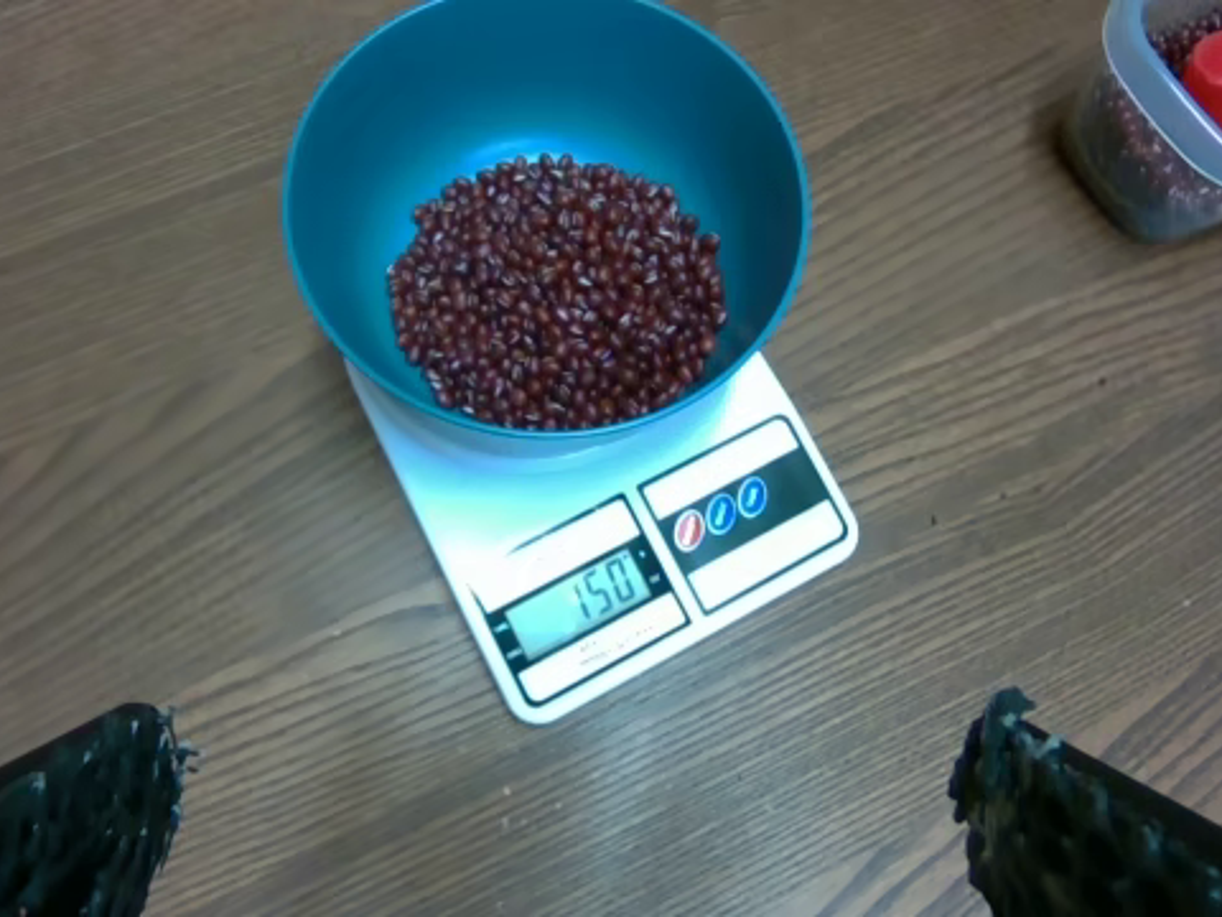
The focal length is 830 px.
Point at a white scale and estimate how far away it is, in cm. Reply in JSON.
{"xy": [614, 546], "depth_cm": 31.8}
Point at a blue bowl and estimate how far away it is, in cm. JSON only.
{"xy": [490, 80], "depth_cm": 31.5}
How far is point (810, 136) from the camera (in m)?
0.405
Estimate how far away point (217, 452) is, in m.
0.343
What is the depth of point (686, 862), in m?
0.305
